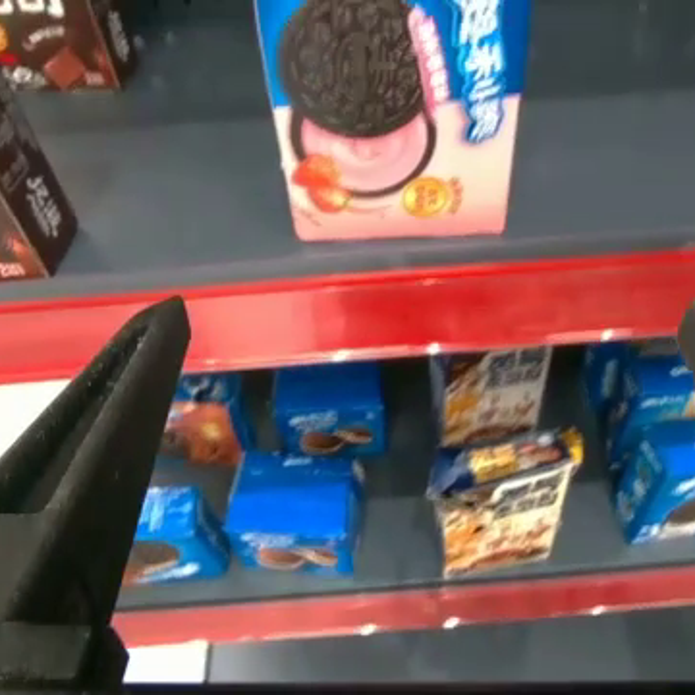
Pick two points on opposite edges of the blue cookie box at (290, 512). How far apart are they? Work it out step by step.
Real span ≈ 12.0 cm
Opposite edges: (231, 507), (360, 518)
Apparent span = sqrt((360 - 231)^2 + (518 - 507)^2) = 129 px
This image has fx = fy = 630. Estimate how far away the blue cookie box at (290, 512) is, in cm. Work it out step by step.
Depth = focal length * real span / apparent span = 630 * 12.0 / 129 = 58.6 cm
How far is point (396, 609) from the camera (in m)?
0.624
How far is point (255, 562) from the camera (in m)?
0.614
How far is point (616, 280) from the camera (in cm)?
28.8
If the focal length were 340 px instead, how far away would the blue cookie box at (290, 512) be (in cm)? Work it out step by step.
Depth = focal length * real span / apparent span = 340 * 12.0 / 129 = 31.6 cm
